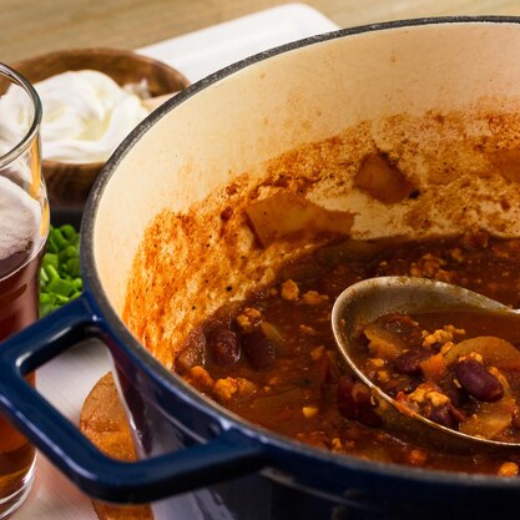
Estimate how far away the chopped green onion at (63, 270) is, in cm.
66.6
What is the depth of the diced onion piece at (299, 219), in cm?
65.7
